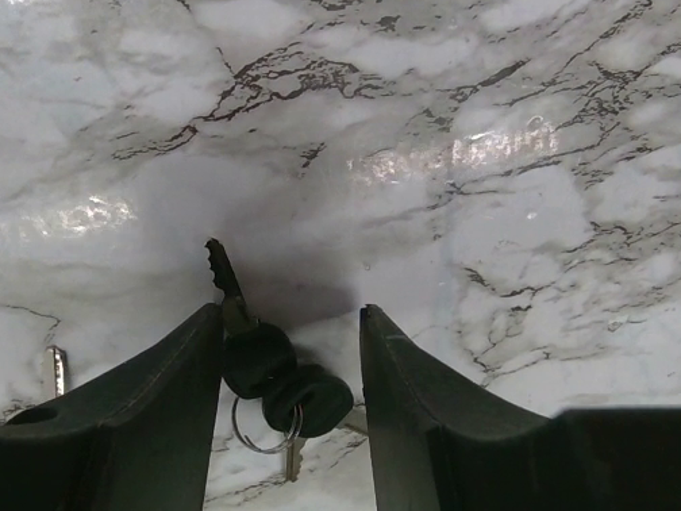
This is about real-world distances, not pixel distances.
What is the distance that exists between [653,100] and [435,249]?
0.231 ft

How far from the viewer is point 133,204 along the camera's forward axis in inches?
5.19

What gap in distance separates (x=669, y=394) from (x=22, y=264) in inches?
8.79

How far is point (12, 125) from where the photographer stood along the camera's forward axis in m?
0.118

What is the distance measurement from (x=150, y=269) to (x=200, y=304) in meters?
0.017

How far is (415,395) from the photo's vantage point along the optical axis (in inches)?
3.32

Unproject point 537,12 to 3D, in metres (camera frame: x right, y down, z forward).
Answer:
(0.048, -0.059, 0.129)

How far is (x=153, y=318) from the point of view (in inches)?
5.82

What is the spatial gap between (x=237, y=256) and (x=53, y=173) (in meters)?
0.050

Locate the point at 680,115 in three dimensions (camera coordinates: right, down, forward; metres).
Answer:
(0.094, -0.039, 0.149)

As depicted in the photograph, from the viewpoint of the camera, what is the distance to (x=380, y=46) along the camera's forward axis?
126mm

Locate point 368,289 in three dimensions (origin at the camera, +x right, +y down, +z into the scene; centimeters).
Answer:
(0.8, 1.0, 15.7)

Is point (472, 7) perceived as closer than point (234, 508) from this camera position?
Yes

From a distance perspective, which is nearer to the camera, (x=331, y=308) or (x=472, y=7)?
(x=472, y=7)

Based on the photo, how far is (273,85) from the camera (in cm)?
12.5

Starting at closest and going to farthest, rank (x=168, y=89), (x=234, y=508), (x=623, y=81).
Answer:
(x=168, y=89) → (x=623, y=81) → (x=234, y=508)

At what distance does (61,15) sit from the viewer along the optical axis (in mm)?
110

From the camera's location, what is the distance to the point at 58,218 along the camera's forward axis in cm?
13.0

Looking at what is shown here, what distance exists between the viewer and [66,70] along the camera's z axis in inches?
4.52

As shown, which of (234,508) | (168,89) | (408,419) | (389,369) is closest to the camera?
(408,419)

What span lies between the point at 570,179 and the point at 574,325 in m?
0.053

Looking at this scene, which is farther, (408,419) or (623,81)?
(623,81)

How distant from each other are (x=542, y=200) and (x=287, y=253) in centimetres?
7.4
